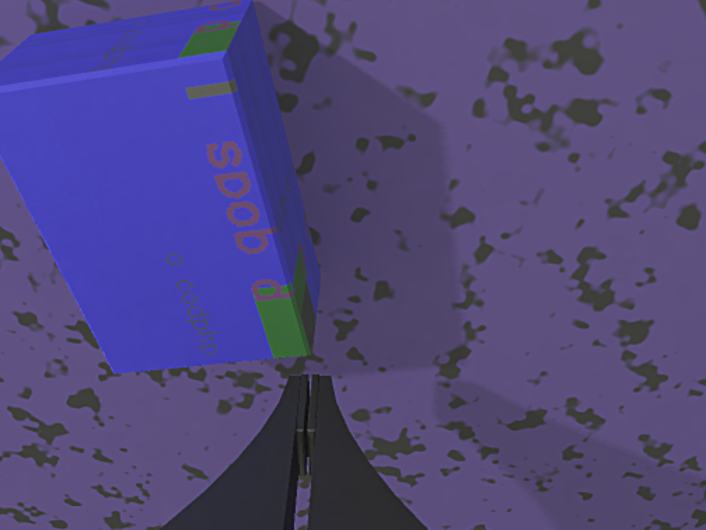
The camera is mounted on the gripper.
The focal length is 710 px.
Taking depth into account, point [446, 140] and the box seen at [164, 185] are 6 centimeters apart.
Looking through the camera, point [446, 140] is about 14 centimeters away.
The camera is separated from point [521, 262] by 16 centimeters.
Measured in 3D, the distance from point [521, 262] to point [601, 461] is 8 centimeters.
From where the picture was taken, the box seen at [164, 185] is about 12 centimeters away.
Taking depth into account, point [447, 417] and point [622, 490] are 6 centimeters apart.
